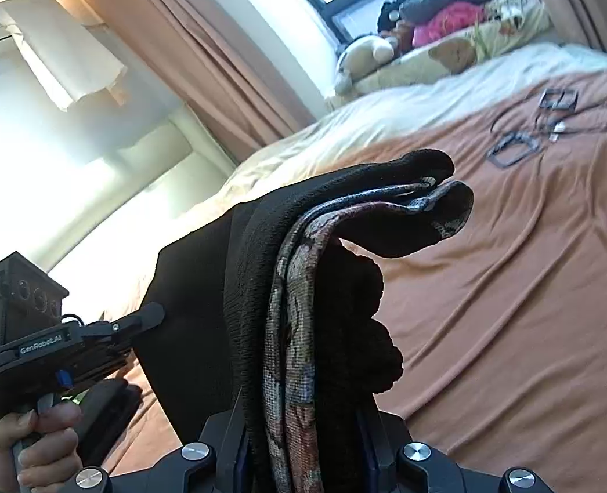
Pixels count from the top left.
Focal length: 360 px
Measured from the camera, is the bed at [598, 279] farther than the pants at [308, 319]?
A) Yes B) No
A
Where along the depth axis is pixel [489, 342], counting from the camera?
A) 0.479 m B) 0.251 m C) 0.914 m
B
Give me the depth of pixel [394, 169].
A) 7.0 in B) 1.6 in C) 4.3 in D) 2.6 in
C
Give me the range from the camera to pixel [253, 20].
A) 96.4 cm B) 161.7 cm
B
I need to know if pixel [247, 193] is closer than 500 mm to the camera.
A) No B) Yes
A
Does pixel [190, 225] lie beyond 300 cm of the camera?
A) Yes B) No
B
